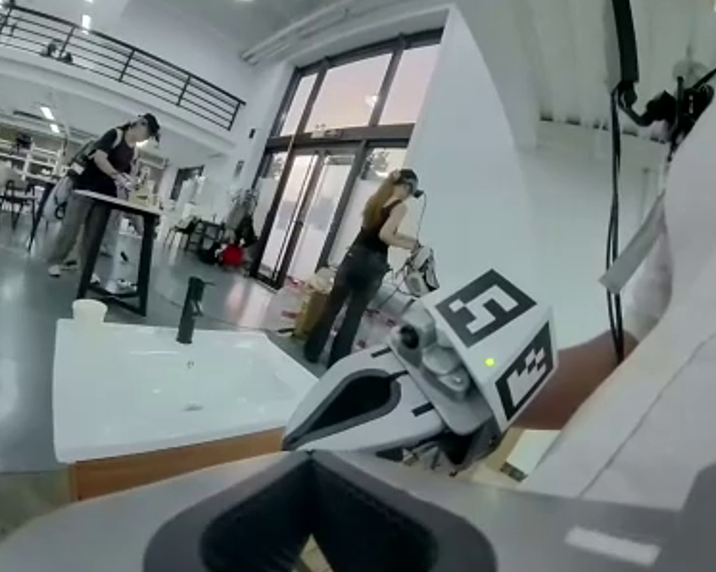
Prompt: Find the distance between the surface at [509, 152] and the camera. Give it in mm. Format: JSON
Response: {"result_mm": 2526}

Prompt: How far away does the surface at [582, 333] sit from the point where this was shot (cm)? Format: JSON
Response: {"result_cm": 204}

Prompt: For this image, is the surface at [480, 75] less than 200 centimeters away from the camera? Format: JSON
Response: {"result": false}

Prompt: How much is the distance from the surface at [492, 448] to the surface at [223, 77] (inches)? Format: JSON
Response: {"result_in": 287}

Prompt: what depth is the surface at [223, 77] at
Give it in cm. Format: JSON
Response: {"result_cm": 510}

